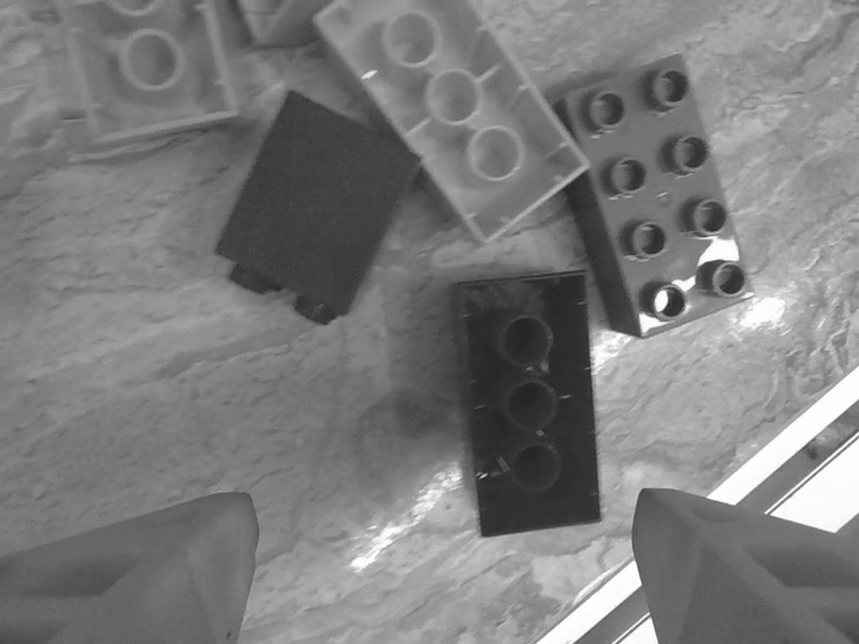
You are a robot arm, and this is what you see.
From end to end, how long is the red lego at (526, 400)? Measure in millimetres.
64 mm.
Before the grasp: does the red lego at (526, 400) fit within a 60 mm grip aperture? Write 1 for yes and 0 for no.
1
